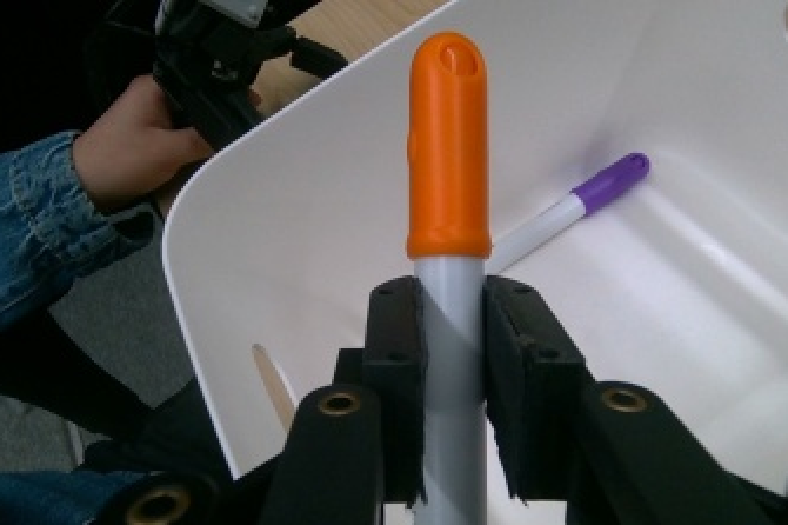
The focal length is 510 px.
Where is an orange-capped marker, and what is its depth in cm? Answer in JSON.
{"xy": [445, 140], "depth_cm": 9.3}
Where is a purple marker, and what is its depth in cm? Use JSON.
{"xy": [612, 182], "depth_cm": 28.0}
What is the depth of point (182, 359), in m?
1.028
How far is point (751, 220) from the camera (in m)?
0.258
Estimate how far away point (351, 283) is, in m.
0.265
